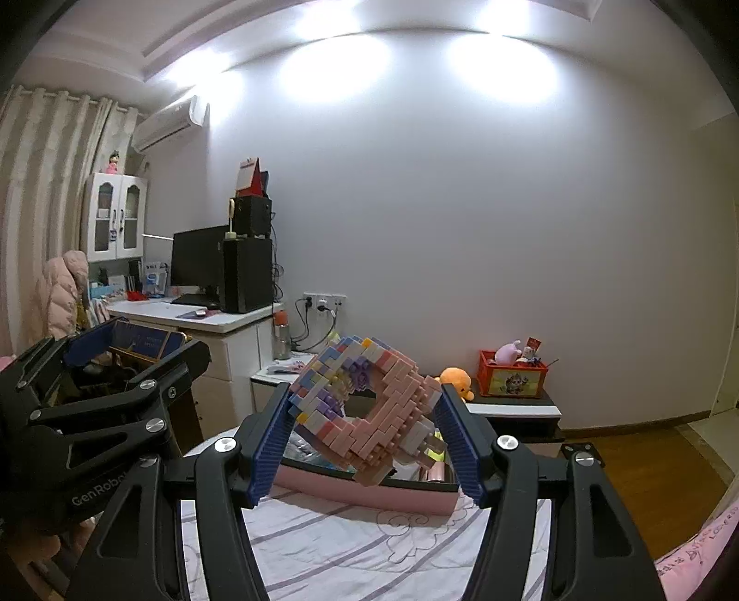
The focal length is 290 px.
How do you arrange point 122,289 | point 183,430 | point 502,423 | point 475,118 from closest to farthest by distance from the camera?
point 502,423
point 475,118
point 183,430
point 122,289

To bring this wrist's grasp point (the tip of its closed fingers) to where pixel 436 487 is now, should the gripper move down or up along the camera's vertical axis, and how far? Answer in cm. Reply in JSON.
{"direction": "down", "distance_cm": 16.2}

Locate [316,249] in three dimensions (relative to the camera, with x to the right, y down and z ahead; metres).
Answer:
(-0.258, -0.361, 1.497)

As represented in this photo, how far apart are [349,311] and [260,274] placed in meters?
0.510

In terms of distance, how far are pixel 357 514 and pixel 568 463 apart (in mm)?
316

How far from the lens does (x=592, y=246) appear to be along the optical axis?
1.153 m

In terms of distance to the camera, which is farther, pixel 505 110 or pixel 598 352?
pixel 598 352

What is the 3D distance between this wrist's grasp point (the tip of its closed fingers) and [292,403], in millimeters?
39

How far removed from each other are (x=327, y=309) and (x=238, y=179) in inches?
33.98

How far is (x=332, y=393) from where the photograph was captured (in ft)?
0.341

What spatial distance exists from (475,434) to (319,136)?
1.690m

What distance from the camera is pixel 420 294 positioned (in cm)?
142.2

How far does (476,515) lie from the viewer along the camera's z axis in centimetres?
27.7

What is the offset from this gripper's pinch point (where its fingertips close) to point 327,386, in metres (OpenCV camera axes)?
(-0.015, -0.011, -0.026)

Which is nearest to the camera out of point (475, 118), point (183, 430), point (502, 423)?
point (502, 423)

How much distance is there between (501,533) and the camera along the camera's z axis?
0.042 meters

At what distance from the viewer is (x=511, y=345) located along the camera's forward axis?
122.8 centimetres

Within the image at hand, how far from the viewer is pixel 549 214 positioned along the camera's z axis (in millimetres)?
1186

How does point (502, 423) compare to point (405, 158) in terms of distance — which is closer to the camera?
point (502, 423)

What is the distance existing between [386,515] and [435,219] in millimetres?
1314

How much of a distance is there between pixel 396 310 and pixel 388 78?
1.361 meters

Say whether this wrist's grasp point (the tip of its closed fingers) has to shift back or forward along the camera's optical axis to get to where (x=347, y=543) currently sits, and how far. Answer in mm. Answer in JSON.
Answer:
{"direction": "forward", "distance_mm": 117}

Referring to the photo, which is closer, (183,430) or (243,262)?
(243,262)

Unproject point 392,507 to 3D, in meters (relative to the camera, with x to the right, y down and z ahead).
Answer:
(0.036, 0.240, 0.299)

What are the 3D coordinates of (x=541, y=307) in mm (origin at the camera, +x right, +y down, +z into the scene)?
(932, -51, 1289)

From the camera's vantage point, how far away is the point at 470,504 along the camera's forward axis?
29.8 centimetres

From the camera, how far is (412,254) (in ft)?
4.568
